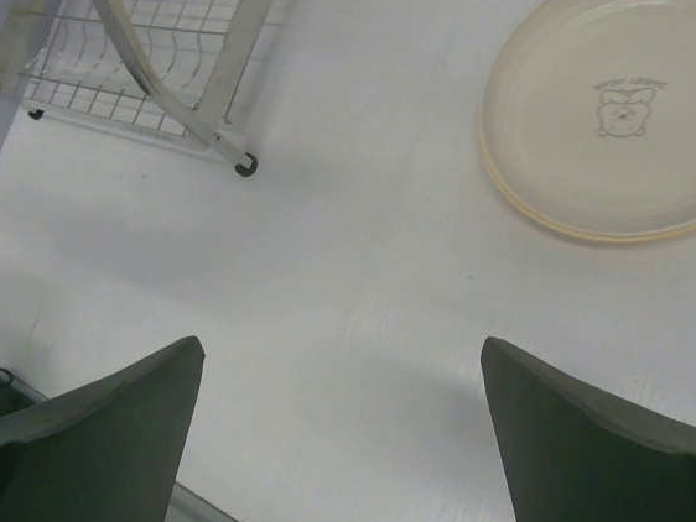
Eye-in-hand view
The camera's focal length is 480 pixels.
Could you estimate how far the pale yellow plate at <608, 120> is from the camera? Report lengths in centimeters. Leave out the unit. 35.1
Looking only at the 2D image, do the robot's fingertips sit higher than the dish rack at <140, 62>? no
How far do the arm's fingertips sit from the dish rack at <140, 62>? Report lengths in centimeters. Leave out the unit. 30.8
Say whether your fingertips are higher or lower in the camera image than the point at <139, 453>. higher
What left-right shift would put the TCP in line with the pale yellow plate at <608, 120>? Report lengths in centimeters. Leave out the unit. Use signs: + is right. +19.6
